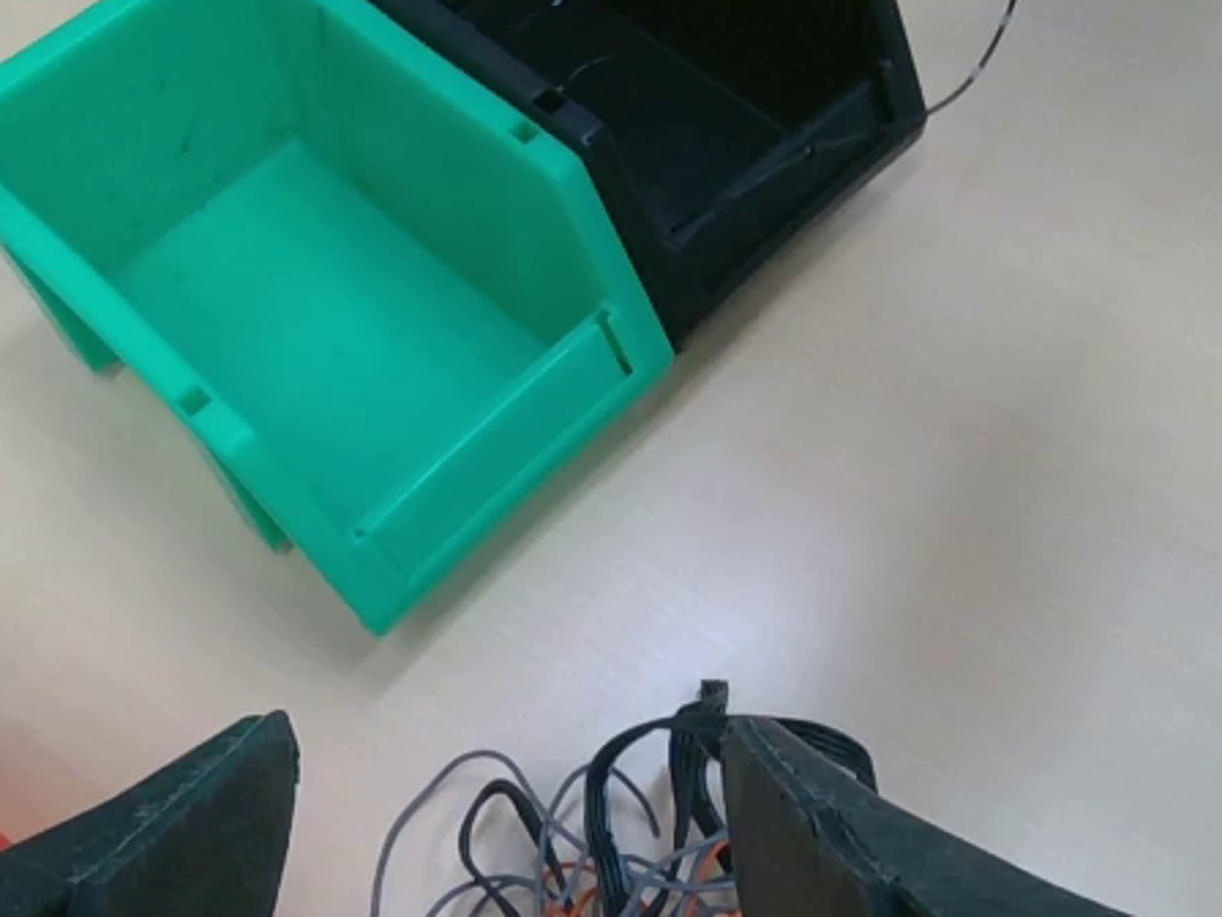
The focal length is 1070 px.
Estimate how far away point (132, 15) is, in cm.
30.0
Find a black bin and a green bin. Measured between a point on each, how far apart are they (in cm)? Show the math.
Black bin: at (732, 85), depth ≈ 37.7 cm
Green bin: at (252, 195), depth ≈ 36.9 cm
Gap in the image plane ≈ 17.4 cm
Depth gap = 37.7 - 36.9 = 0.8 cm
Distance = sqrt(gap in the image plane^2 + depth gap^2) = sqrt(17.4^2 + 0.8^2) = 17.4 cm
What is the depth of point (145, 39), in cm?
30.9
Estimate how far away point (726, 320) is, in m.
0.350
